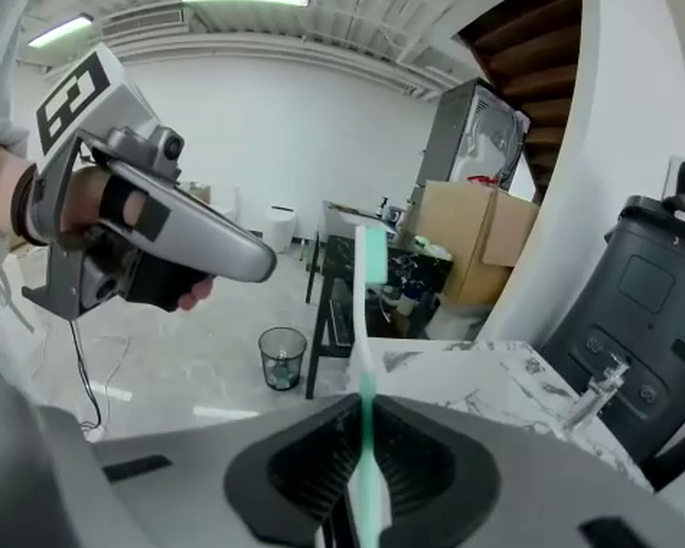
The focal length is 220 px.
> Checking: how far is the spot at 290,170 from my camera right now?
2.74 m
> Find which of the spot at 466,348 and the spot at 348,352 lies farther from the camera.
the spot at 348,352
> I need the actual distance from the spot at 348,352 to the spot at 466,348, not the on-screen one.
0.63 m
> I'd like to know the distance between the spot at 302,103 and the spot at 290,170.
0.89 m
> Is the gap between the camera and the spot at 418,97 smaller than 5 m?
yes
> Could you tell me how far apart the spot at 418,97 and the spot at 254,248 really are?
3.51 m
> Can you see whether the spot at 302,103 or the spot at 254,248 is farther from the camera?
the spot at 302,103
